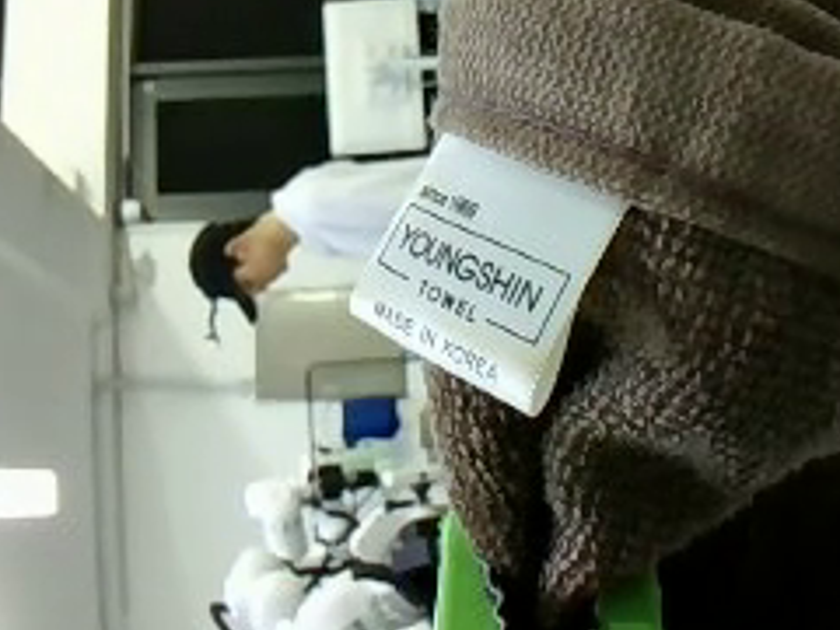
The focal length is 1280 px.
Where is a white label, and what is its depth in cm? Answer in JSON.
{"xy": [474, 281], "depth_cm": 11.7}
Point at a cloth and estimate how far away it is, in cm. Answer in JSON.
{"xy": [736, 61], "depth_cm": 10.7}
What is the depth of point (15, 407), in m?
4.54
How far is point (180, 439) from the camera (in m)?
5.16
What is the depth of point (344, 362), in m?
5.21
